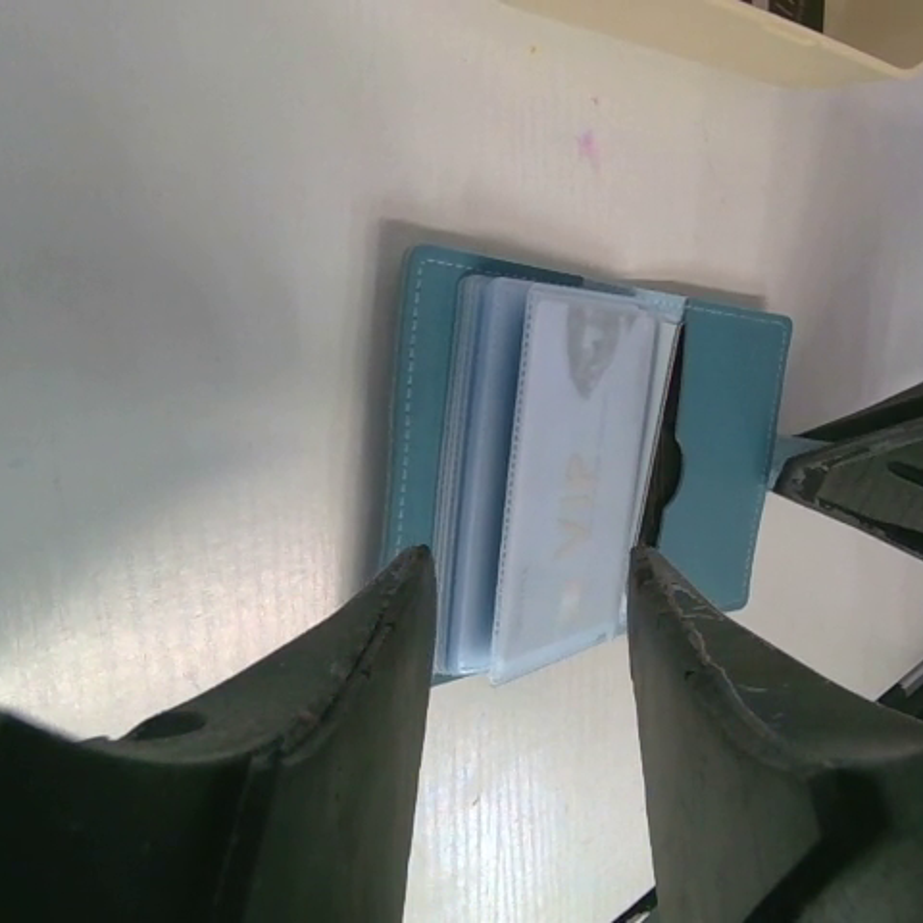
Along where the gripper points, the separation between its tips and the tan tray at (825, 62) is 6 in.
